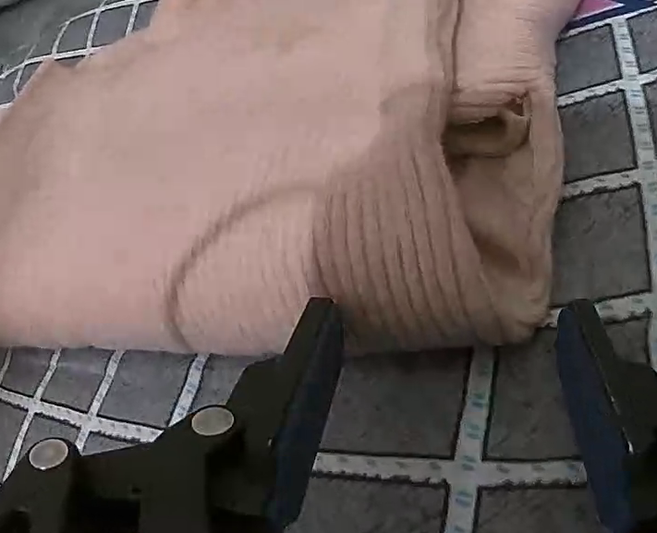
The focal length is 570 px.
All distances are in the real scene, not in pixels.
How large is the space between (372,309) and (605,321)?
5.2cm

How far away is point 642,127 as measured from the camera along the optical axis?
0.443 feet

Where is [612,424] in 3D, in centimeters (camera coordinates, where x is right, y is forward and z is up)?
(4.1, 7.6, -2.5)

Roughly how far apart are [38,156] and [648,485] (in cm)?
25.0

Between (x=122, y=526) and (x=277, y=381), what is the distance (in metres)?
0.038

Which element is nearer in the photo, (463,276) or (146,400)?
(463,276)

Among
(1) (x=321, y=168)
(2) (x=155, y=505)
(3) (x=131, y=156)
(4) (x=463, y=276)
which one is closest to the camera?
(2) (x=155, y=505)

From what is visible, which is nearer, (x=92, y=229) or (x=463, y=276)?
(x=463, y=276)

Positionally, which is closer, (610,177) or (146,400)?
(610,177)

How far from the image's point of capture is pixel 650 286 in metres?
0.110

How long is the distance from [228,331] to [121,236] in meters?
0.054

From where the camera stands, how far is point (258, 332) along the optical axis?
14.4 centimetres

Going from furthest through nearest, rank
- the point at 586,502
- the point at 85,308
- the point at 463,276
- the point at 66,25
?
1. the point at 66,25
2. the point at 85,308
3. the point at 463,276
4. the point at 586,502

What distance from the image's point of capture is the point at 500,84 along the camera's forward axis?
0.476 feet

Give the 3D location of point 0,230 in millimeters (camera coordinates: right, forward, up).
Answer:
(-138, 210, 8)

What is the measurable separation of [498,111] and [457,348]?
65mm

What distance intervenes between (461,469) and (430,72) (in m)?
0.103

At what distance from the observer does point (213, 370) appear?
16.4cm

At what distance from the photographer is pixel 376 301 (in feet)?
0.417

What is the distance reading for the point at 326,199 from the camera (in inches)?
5.54

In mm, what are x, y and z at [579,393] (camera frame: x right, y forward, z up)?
(43, 92, -24)

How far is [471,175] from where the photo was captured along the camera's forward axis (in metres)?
0.144

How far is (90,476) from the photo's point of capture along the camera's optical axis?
80 mm
